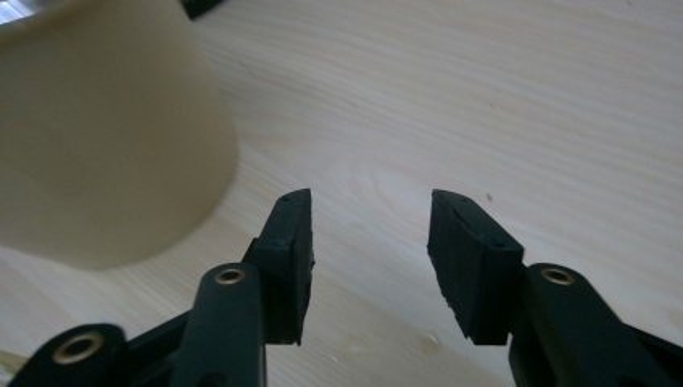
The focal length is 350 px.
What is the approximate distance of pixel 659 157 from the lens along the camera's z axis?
0.192 metres

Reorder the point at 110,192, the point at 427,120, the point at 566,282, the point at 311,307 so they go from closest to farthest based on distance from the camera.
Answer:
the point at 566,282, the point at 110,192, the point at 311,307, the point at 427,120

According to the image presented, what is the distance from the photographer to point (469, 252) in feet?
0.246

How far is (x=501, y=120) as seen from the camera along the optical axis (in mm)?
210

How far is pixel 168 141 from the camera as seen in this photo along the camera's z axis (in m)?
0.147

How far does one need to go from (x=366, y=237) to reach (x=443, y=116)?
0.304 ft

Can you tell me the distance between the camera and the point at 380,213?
0.598 feet

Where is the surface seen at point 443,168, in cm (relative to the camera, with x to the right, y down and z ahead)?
(5.7, -1.4, 19.4)

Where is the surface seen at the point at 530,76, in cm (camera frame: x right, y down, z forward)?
(12.4, -7.6, 22.7)

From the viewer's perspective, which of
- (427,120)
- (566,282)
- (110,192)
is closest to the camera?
(566,282)

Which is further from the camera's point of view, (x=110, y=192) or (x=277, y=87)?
(x=277, y=87)

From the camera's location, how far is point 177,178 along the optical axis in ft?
0.520

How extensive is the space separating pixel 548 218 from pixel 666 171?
0.245 ft

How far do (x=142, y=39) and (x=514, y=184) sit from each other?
182 millimetres

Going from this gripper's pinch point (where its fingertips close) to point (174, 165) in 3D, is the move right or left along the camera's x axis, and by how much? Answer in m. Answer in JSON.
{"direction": "left", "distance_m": 0.082}

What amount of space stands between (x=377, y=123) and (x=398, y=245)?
7.9cm

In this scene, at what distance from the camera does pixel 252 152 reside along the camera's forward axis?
0.675 ft

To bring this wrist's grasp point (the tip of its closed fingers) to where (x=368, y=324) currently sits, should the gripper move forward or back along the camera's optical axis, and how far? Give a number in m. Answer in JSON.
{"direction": "forward", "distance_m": 0.043}

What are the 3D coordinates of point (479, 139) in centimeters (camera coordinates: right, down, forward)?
(8.0, -3.1, 20.3)

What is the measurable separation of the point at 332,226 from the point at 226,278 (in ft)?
0.370

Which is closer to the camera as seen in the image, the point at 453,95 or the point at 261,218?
the point at 261,218

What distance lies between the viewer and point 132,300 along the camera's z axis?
165 mm

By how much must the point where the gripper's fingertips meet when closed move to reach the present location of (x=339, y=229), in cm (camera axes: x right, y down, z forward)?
(-1.0, 1.2, 6.6)

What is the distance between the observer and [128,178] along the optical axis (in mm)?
140

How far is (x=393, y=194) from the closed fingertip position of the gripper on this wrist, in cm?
7.8

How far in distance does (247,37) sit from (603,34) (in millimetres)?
255

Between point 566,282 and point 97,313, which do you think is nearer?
point 566,282
